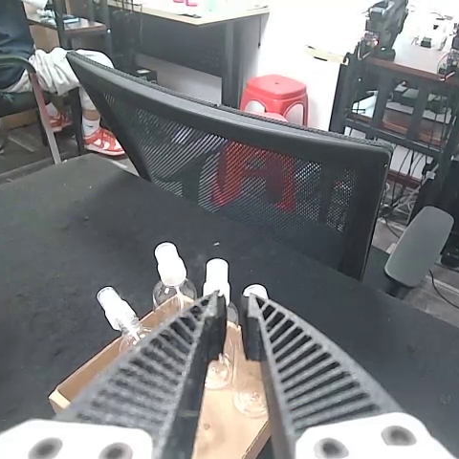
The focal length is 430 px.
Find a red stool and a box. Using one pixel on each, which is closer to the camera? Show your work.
Red stool: pixel (279, 93), depth: about 180.8 cm
Box: pixel (226, 434), depth: about 36.9 cm
Depths: 36.9 < 180.8
Closer: box
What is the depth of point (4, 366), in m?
0.417
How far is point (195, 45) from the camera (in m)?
2.060
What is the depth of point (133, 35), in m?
2.063
